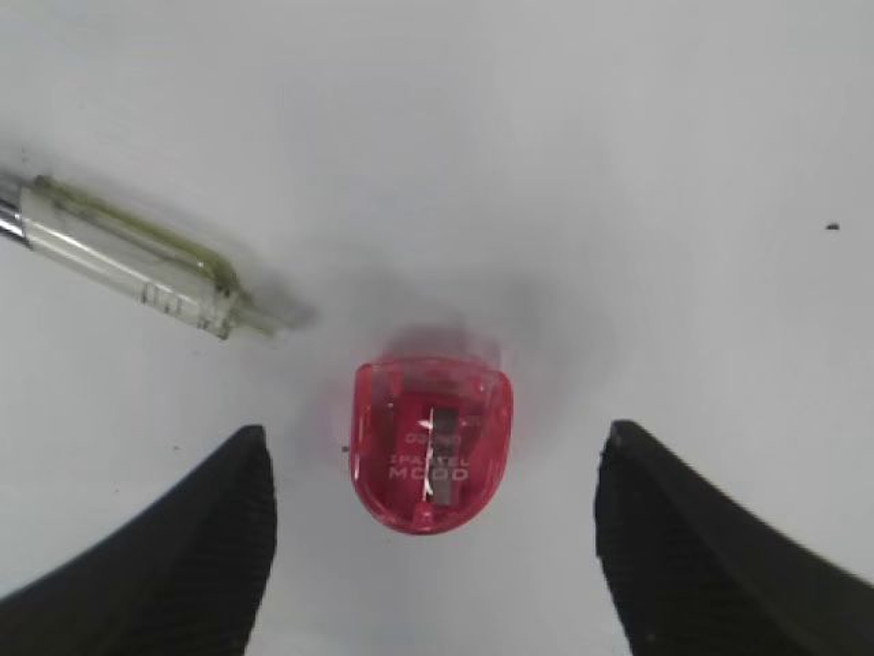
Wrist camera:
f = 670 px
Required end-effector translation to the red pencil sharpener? 0.0 cm left / 1.9 cm down / 2.5 cm forward
